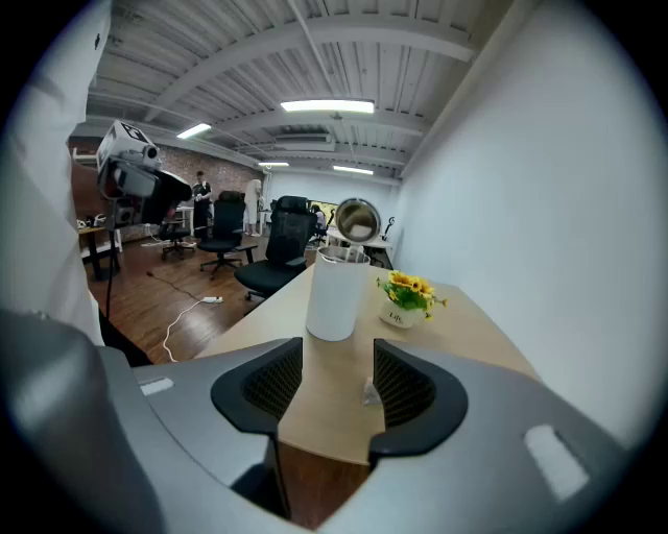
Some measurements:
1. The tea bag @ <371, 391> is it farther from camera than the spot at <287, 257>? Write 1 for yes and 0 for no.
0
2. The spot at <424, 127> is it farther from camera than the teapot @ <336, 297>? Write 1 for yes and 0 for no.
1
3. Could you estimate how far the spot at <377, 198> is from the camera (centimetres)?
Roughly 493.5 centimetres
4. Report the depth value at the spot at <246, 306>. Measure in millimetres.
Roughly 1504 millimetres
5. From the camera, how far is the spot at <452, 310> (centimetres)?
Roughly 64.3 centimetres
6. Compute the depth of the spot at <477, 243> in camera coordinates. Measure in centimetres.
Roughly 86.6 centimetres
